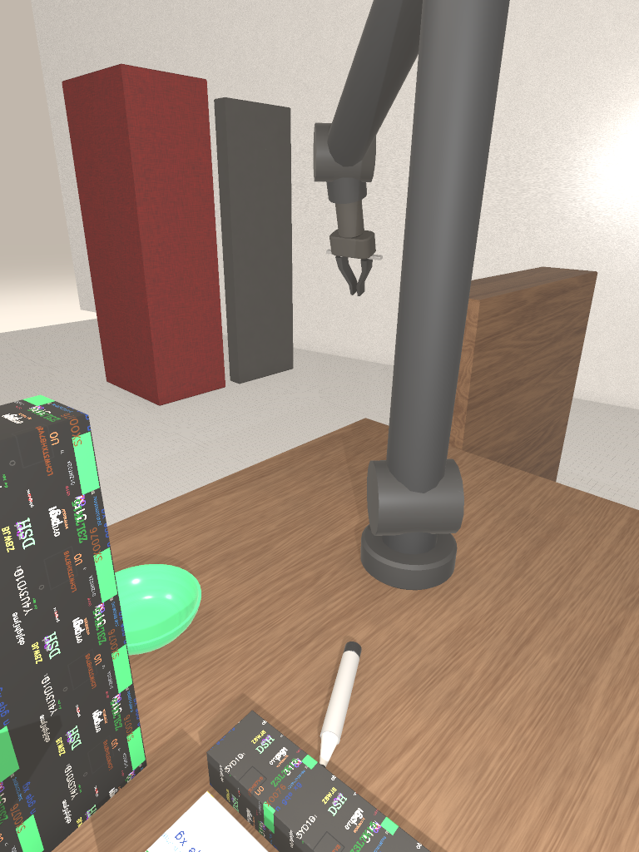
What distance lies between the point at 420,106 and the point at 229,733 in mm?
522

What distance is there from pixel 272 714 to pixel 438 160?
49.3 centimetres

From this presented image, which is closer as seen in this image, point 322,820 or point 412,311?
point 322,820

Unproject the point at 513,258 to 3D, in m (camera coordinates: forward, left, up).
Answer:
(3.043, -1.084, 0.936)

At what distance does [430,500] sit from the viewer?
1.960 ft

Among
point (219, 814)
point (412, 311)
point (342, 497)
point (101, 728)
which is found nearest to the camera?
point (219, 814)

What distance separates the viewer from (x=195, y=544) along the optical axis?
706 mm

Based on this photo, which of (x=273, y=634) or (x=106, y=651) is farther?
(x=273, y=634)

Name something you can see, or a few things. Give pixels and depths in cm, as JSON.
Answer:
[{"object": "bowl", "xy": [156, 604], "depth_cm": 59.6}]

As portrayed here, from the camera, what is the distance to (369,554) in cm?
64.0

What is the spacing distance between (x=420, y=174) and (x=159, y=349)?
8.354 feet

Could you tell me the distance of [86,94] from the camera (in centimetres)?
257.7

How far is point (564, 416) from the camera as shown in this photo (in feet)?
6.560

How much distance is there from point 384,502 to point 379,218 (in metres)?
3.133

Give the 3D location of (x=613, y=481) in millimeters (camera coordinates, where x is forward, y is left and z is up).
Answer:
(2193, -1183, -223)

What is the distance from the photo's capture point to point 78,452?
0.316 meters

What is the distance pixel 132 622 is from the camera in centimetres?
57.0

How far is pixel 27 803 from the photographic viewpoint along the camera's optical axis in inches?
13.69
